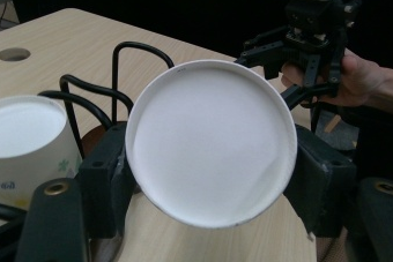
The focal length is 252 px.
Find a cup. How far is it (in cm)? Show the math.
Position in the image: (212, 141)
Opposite edges: (144, 88), (277, 197)
Span in the image = sqrt((277 - 144)**2 + (197 - 88)**2) = 172 px
True span ~ 5.3 cm
Distance from the camera = focal length * true span / span in the image = 252 * 5.3 / 172 = 7.8 cm
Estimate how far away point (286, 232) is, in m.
0.266
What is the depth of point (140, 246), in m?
0.232
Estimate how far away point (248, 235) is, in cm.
25.7
